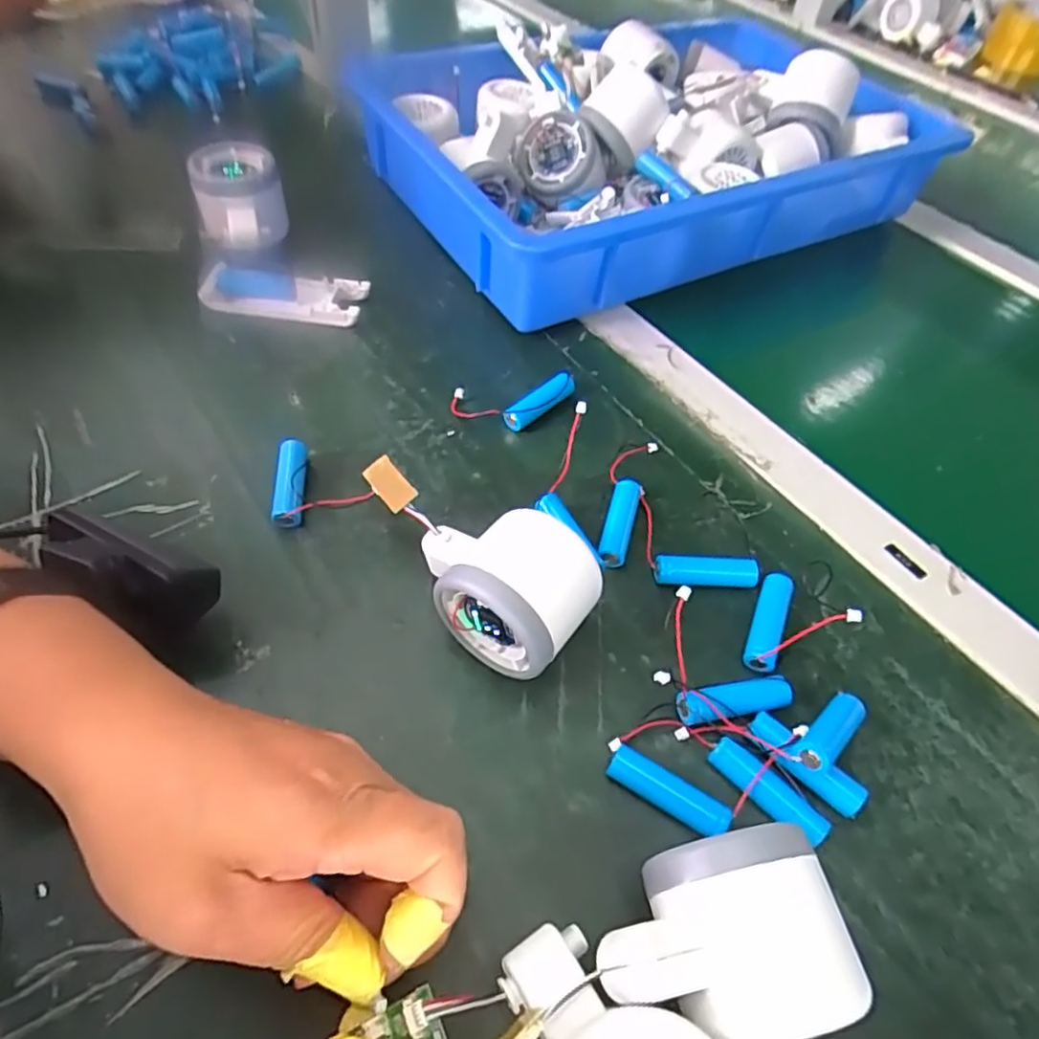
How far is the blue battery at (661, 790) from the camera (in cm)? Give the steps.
Edge pixels: (611, 757), (727, 830)
Real size ≈ 5.6 cm
Size in pixels = √((727 − 611)² + (830 − 757)²) = 137 px
Focal length ≈ 650 px
Depth = focal length × real size / size in pixels = 650 × 5.6 / 137 = 26.6 cm
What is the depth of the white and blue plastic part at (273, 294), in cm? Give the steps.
Edge pixels: (199, 285), (360, 307)
Real size ≈ 11.1 cm
Size in pixels = √((360 − 199)² + (307 − 285)²) = 162 px
Depth = focal length × real size / size in pixels = 650 × 11.1 / 162 = 44.5 cm
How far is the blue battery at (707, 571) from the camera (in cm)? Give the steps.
Edge pixels: (654, 570), (760, 574)
Real size ≈ 5.4 cm
Size in pixels = √((760 − 654)² + (574 − 570)²) = 106 px
Depth = focal length × real size / size in pixels = 650 × 5.4 / 106 = 33.1 cm
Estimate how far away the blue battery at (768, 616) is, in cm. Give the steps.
Edge pixels: (782, 573), (756, 671)
Real size ≈ 5.0 cm
Size in pixels = √((782 − 756)² + (671 − 573)²) = 101 px
Depth = focal length × real size / size in pixels = 650 × 5.0 / 101 = 32.2 cm
